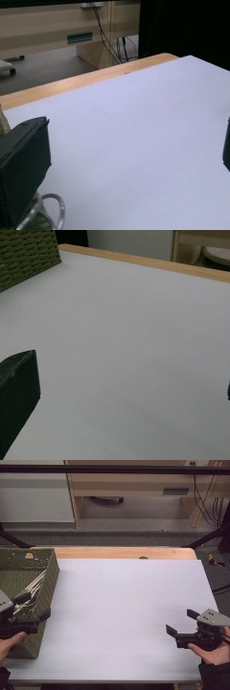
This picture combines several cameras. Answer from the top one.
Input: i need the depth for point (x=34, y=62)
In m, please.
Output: 2.037 meters
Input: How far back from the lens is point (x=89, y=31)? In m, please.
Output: 1.581 meters
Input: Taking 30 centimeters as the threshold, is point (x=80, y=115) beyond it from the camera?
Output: yes
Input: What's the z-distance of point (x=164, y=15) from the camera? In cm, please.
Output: 132.4 centimeters
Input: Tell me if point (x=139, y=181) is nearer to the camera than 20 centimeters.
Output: no
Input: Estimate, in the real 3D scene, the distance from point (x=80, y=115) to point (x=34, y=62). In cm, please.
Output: 185.2 centimeters
